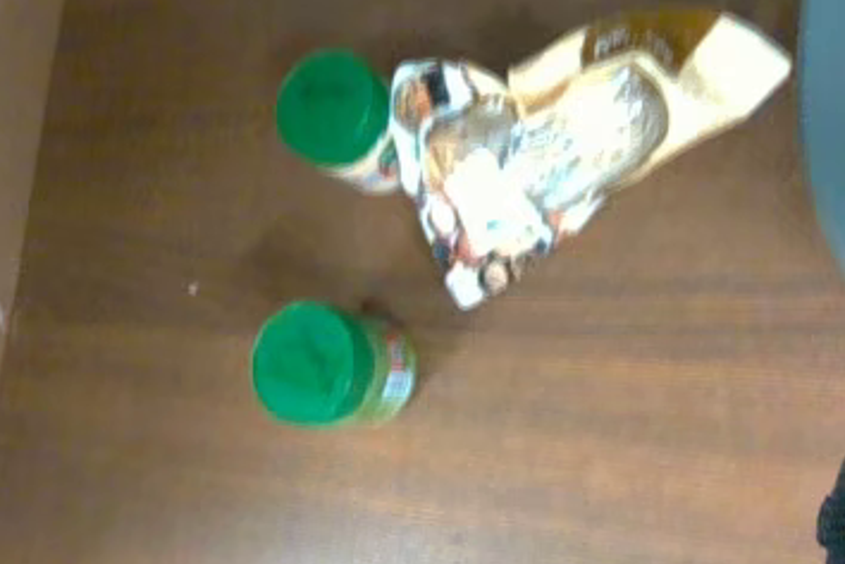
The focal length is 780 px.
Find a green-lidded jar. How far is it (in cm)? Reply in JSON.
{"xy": [330, 362], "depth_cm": 41.1}
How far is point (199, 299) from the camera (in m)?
0.56
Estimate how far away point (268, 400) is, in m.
0.42
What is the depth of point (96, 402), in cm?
58.5
